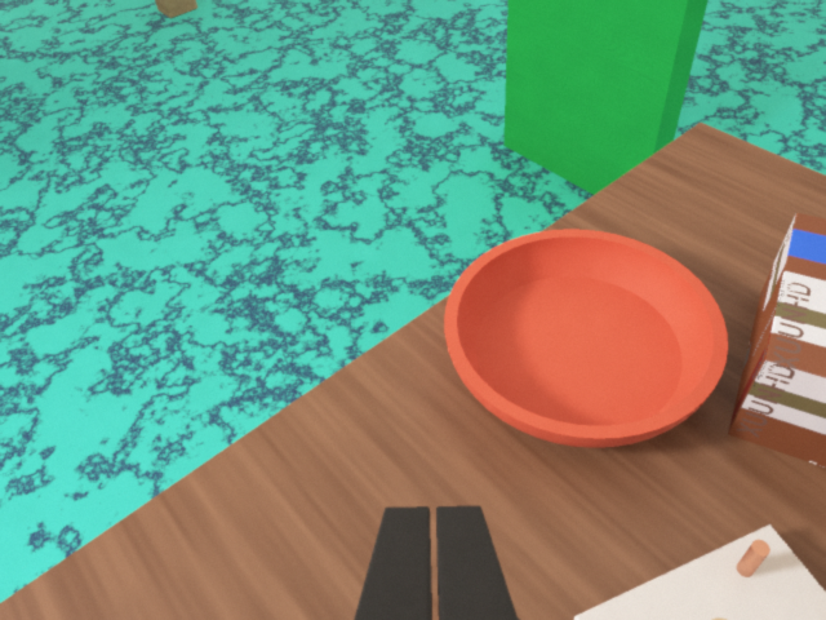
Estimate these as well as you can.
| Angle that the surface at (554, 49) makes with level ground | 90° |
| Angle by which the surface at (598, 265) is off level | 58° |
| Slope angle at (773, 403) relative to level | 90° |
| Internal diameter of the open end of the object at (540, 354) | 0.084 m |
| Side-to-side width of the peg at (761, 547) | 0.004 m |
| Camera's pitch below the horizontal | 47° |
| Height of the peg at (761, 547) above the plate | 0.014 m |
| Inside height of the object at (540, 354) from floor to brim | 0.015 m |
